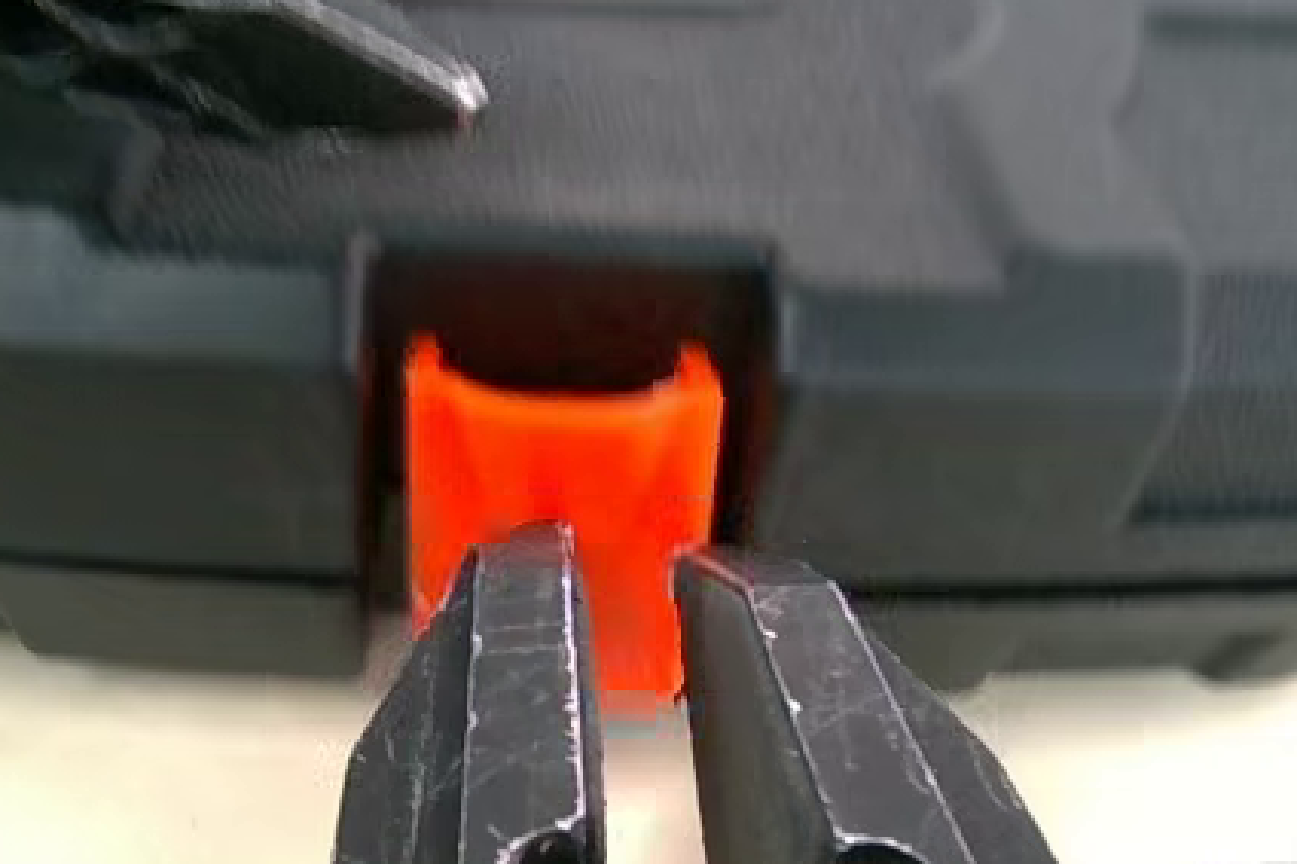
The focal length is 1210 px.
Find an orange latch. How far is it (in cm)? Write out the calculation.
Pixel: (624, 465)
Edge pixels: (409, 519), (708, 526)
Size in the image = √((708 − 409)² + (526 − 519)²) = 299 px
True size ≈ 2.8 cm
Depth = focal length × true size / size in the image = 1210 × 2.8 / 299 = 11.3 cm
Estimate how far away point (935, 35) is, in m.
0.135
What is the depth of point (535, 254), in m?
0.106
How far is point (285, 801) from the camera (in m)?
0.140
